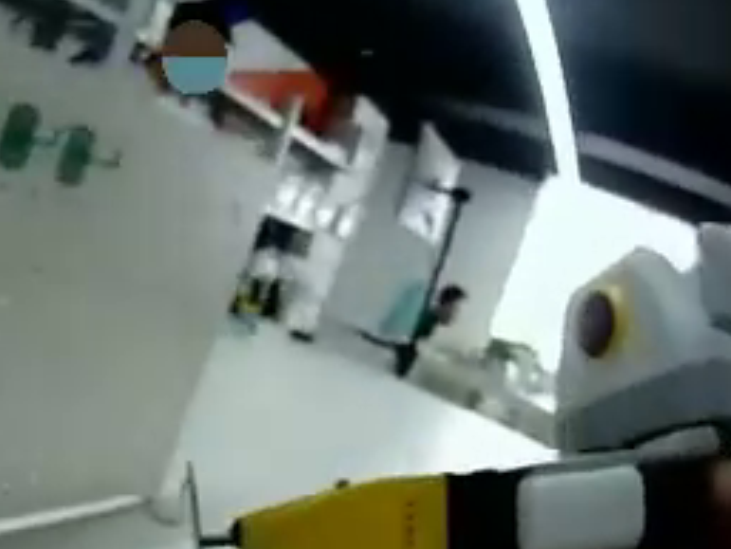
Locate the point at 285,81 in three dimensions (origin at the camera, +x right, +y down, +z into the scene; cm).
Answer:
(-55.5, -149.7, 450.9)

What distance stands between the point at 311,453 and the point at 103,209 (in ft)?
2.120

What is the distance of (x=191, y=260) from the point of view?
1.717ft

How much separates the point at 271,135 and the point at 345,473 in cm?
332.5

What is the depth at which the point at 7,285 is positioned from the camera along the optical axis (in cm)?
35.0

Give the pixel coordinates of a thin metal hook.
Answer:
(197, 539)

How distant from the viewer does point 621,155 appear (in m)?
4.701

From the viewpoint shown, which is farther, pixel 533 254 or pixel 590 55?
pixel 533 254

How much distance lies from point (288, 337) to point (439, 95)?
11.327 ft

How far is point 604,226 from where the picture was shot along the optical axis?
17.740 ft

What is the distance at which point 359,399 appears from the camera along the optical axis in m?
1.519

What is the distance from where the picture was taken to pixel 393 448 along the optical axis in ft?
3.876

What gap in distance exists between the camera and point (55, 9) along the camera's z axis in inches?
97.15

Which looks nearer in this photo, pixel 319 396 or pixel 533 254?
pixel 319 396

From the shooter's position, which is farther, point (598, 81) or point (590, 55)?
point (598, 81)

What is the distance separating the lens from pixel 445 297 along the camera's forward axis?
15.729 feet

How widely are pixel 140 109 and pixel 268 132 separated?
3660 mm

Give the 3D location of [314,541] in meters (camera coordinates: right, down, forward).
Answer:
(-0.009, 0.059, 0.125)
